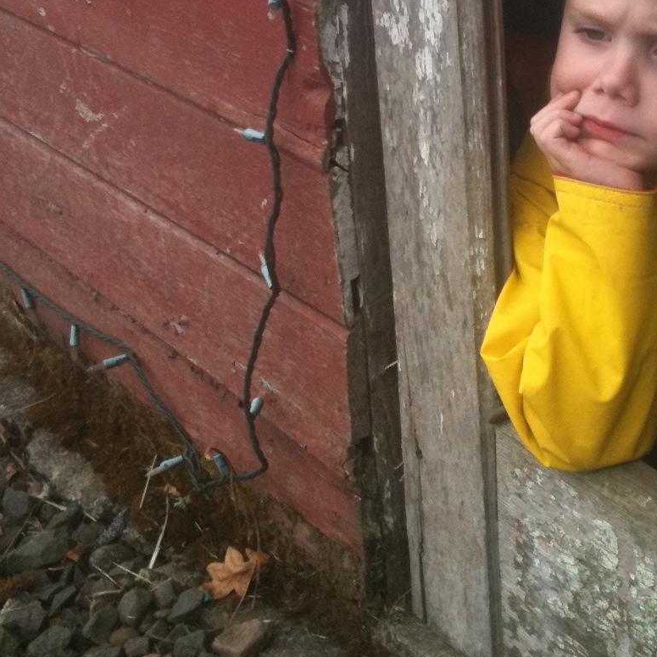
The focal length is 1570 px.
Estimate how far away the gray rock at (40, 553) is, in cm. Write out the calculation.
Opposite edges: (2, 564), (70, 539)
Actual size ≈ 13.9 cm
Size in the image = √((70 − 2)² + (564 − 539)²) = 72 px
Depth = focal length × actual size / size in the image = 1570 × 13.9 / 72 = 303.1 cm
